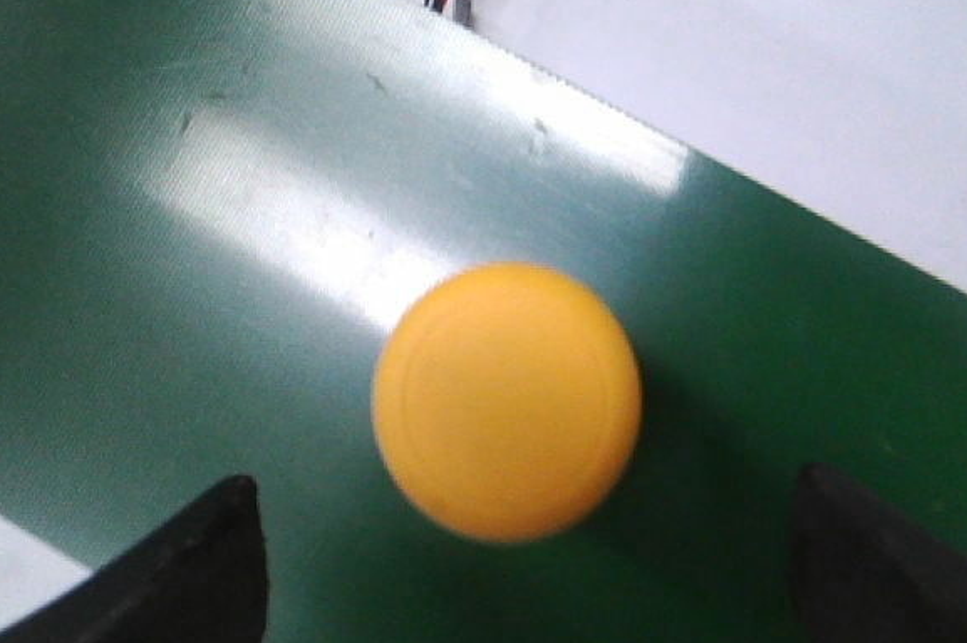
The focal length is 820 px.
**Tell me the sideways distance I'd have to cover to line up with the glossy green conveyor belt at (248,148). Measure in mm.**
69 mm to the left

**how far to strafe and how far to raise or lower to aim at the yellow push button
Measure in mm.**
5 mm to the left, then 20 mm up

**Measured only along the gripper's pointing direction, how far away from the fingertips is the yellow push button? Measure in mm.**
7 mm

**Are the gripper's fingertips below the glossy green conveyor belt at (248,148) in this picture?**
yes

